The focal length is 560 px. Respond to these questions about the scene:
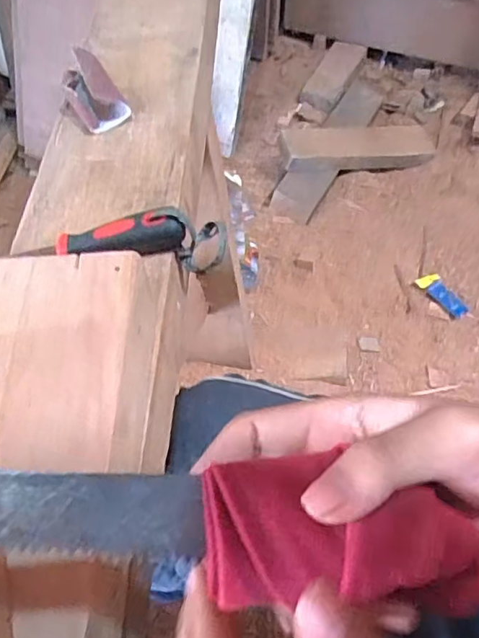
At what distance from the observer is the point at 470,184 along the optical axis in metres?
1.483

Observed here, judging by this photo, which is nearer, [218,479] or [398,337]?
[218,479]

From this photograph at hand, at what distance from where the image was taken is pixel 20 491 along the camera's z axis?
0.630 feet

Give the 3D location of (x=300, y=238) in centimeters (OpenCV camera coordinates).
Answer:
(15.5, -20.5, 142.9)

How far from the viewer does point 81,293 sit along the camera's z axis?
375 mm

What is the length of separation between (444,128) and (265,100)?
0.537 metres

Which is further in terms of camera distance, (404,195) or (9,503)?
(404,195)

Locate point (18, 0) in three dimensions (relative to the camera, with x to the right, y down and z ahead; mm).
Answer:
(-590, -852, 1508)

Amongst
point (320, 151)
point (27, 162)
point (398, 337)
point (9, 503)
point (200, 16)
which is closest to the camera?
point (9, 503)

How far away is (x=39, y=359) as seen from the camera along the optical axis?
35.7cm

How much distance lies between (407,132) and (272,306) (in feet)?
2.317

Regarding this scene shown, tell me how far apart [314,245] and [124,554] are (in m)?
1.269

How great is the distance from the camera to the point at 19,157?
166.3 cm

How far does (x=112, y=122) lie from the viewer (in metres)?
0.562

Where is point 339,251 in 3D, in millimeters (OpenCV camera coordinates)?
(249, -169, 1401)

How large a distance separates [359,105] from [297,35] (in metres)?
0.404

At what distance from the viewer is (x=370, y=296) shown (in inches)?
52.27

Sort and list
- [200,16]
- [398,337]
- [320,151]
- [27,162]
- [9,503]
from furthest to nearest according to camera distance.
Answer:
[27,162] → [320,151] → [398,337] → [200,16] → [9,503]

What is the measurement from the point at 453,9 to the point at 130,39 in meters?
1.461

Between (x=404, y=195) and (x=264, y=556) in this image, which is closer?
(x=264, y=556)

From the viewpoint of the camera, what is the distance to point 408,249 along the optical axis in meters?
1.412

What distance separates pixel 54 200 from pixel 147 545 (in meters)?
0.395

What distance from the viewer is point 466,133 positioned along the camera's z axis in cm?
158.4
